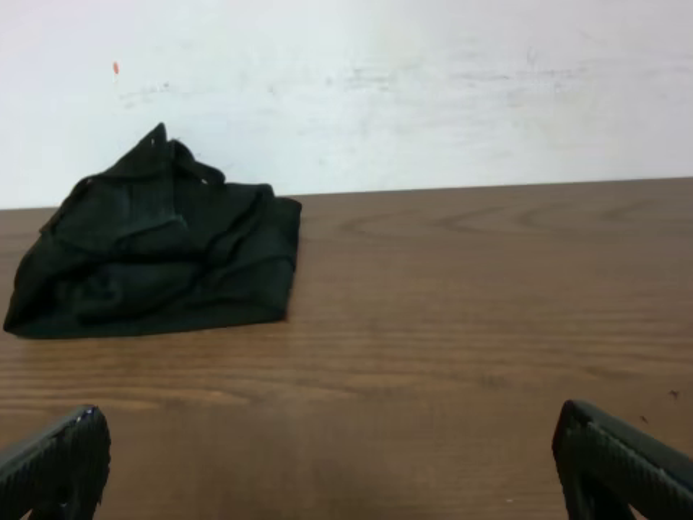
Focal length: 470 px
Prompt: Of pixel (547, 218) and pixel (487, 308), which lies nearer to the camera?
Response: pixel (487, 308)

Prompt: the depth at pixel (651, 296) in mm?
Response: roughly 426 millimeters

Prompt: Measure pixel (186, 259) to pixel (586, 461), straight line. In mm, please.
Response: roughly 345 millimeters

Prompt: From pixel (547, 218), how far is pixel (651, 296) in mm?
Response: roughly 158 millimeters

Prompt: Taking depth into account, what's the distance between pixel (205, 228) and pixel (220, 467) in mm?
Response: roughly 208 millimeters

